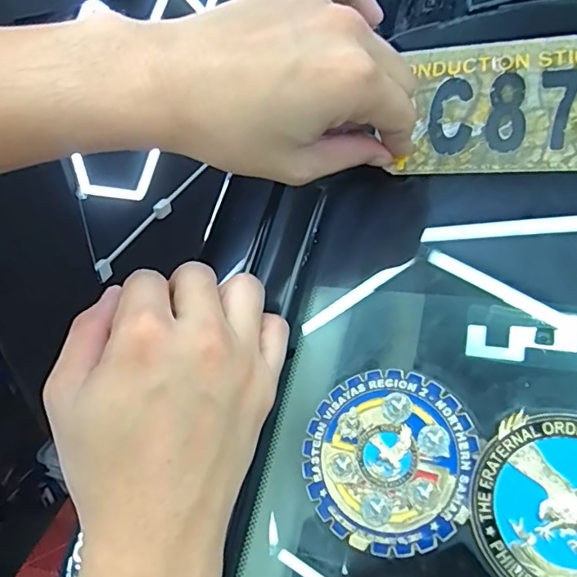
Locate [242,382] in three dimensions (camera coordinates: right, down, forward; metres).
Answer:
(-0.019, 0.038, 0.211)

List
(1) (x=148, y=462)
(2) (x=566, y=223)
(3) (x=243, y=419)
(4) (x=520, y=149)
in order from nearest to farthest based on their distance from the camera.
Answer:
1. (1) (x=148, y=462)
2. (3) (x=243, y=419)
3. (4) (x=520, y=149)
4. (2) (x=566, y=223)

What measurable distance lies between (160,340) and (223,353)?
2.5 centimetres

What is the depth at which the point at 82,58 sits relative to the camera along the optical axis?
0.189 m

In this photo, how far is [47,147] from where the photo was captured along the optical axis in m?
0.196

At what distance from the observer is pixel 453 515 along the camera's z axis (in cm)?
20.0

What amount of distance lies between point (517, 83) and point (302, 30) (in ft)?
0.436

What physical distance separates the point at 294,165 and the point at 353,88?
0.134 ft

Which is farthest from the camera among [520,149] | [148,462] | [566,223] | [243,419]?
[566,223]

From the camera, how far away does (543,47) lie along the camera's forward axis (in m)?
0.271

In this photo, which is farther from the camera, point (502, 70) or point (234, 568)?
point (502, 70)

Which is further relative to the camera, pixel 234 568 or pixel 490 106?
pixel 490 106

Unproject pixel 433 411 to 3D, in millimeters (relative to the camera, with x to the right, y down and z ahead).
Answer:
(62, 53, 217)

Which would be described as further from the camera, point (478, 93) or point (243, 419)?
point (478, 93)

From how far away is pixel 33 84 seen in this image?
0.181m

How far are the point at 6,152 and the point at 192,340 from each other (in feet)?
0.309

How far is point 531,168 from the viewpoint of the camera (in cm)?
24.7

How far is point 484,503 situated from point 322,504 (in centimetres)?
6.6

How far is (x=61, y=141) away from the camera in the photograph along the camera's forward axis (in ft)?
0.638

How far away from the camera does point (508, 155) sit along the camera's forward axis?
25.3cm

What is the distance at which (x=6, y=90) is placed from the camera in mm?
178

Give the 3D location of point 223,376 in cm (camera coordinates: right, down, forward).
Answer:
(-2.5, 3.5, 20.4)

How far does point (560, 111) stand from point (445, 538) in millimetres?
209
